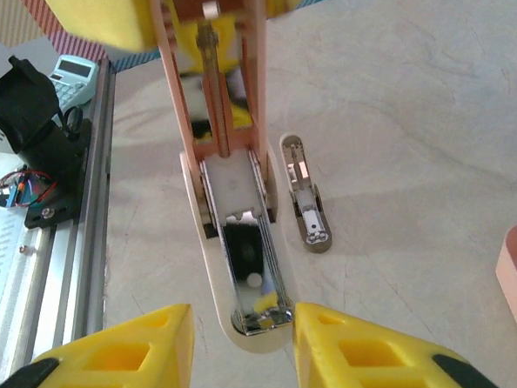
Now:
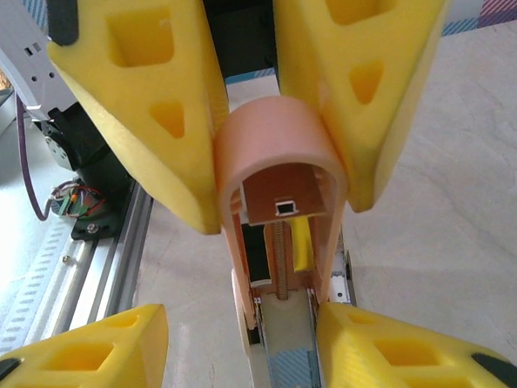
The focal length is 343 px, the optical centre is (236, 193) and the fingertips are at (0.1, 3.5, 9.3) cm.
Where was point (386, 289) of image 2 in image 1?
[356, 214]
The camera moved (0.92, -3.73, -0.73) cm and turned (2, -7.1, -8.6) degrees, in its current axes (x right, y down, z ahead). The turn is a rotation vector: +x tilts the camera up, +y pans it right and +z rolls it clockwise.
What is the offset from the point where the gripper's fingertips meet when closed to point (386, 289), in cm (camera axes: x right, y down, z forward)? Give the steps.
Match in image 1: (356, 214)
Lens distortion: small
Without the rotation = (356, 214) rotated by (-2, 7.1, 8.6) degrees = (401, 250)
Shift in y = 250 - 289 = -39 px
Pixels from centre = 250 - 193 = 57 px
Depth = (focal length * move down - pixels from centre * move ahead) / shift = (343 * (-3.73) - 57 * (-0.73)) / (-39) = (-1279.39 - (-41.61)) / (-39) = -1237.78 / (-39) = 31.7 cm
Right of the camera = (x - centre x) * depth / focal length = (386 - 236) * 31.7 / 343 = 13.9 cm
Down from the camera = (y - centre y) * depth / focal length = (289 - 193) * 31.7 / 343 = 8.9 cm
Offset = (right, down, depth) - fingertips = (13.9, 8.9, 31.7) - (0.1, 3.5, 9.3) = (13.8, 5.4, 22.4) cm
Is that point where the fingertips would close? no
